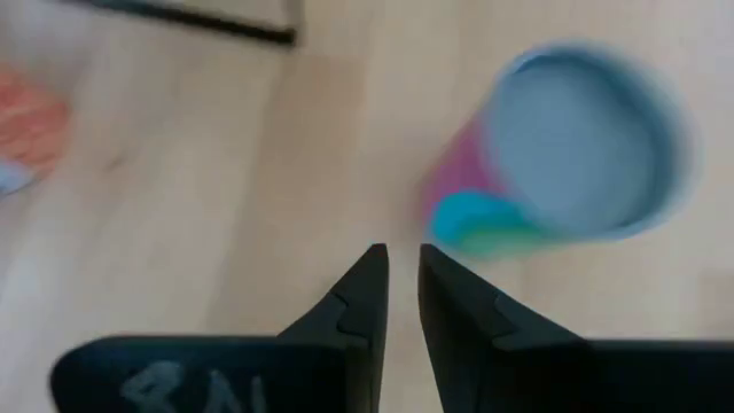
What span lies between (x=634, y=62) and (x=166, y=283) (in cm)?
28.4

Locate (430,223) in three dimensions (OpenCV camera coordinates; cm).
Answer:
(3.2, 0.9, 18.5)

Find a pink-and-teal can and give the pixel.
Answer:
[574,155]

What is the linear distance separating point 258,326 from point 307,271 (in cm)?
3.3

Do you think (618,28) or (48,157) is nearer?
(48,157)

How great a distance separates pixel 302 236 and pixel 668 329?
0.186 metres

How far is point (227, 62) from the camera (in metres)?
0.198

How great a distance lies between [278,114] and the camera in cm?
19.3

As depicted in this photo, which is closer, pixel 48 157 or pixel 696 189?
pixel 48 157

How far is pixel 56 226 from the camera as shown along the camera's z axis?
0.171 m

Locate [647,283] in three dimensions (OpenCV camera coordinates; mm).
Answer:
(143, 40, 187)

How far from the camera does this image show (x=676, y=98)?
216 mm

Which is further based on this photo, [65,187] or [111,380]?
[65,187]

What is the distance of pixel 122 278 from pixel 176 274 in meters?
0.024

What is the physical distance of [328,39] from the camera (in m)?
0.206

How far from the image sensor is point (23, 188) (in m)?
0.174

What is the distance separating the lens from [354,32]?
20.9cm

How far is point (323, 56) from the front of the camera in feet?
0.667
